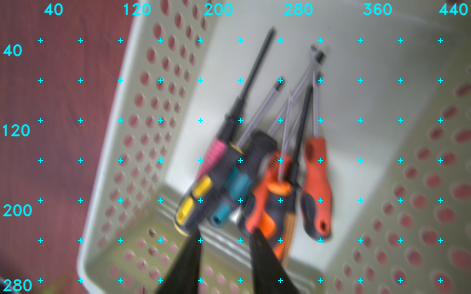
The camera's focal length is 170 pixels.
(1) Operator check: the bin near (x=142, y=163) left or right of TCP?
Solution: left
